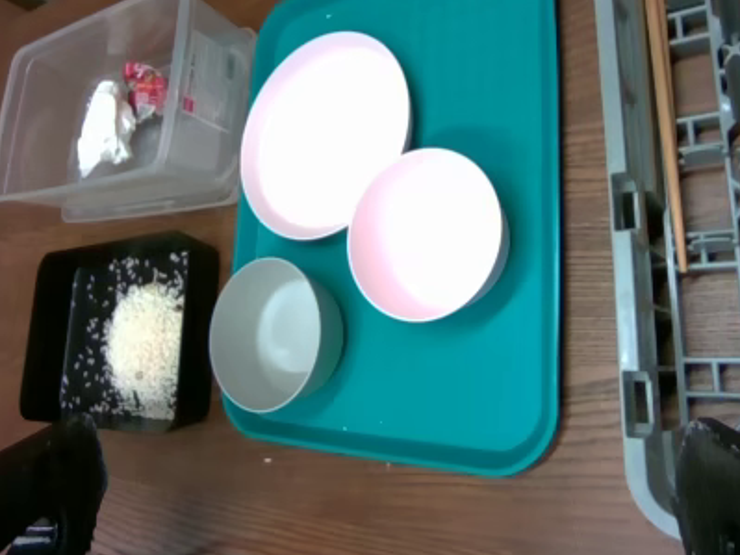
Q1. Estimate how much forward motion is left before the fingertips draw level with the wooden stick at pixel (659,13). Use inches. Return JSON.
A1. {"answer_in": 13.0}

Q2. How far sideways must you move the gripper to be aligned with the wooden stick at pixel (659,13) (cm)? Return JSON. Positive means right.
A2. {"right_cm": 16.9}

